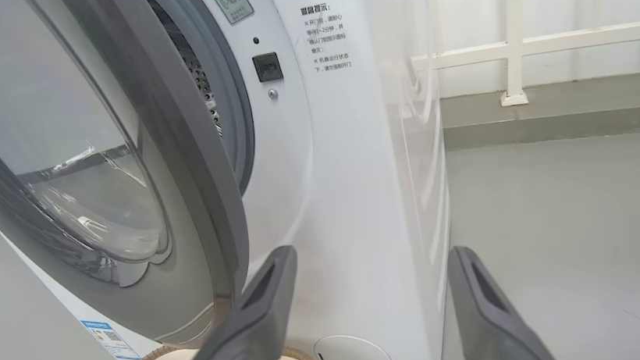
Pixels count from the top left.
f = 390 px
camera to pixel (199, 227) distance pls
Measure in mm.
Roughly 254 mm
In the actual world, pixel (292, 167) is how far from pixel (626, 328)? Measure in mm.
Roughly 552 mm
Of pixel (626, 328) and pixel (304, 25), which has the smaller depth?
Pixel (304, 25)
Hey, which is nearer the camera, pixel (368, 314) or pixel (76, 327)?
Pixel (368, 314)
